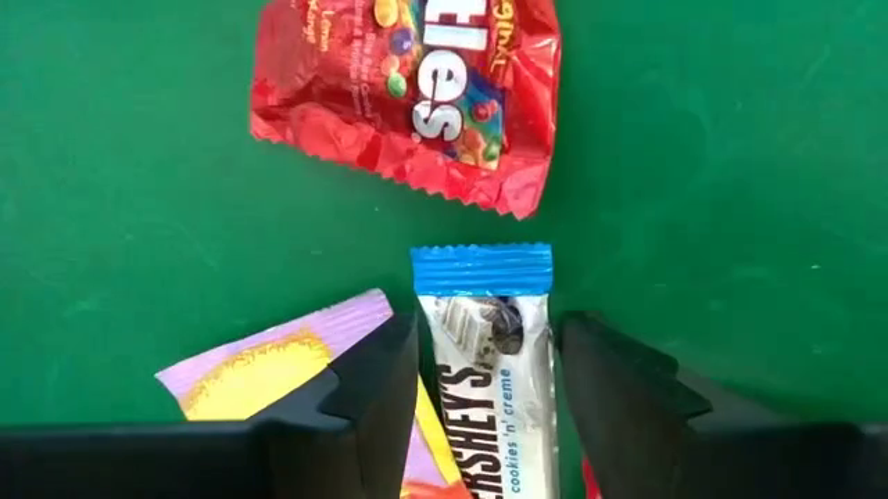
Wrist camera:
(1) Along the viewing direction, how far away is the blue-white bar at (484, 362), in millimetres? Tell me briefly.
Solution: 101 millimeters, roughly.
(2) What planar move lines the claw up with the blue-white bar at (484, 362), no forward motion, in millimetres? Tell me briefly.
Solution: Go 3 millimeters left and 3 millimeters down.
